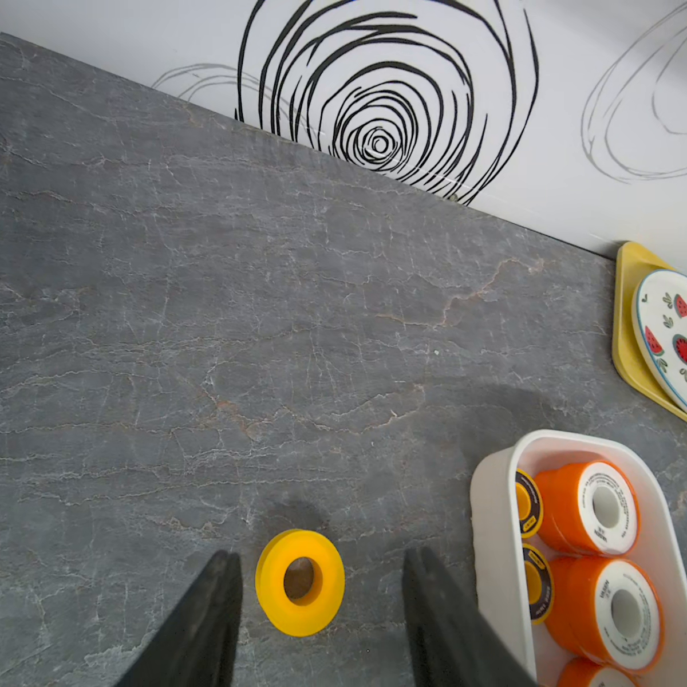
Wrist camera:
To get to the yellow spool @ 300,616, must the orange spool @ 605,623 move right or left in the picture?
left
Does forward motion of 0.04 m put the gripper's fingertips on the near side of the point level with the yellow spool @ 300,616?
yes
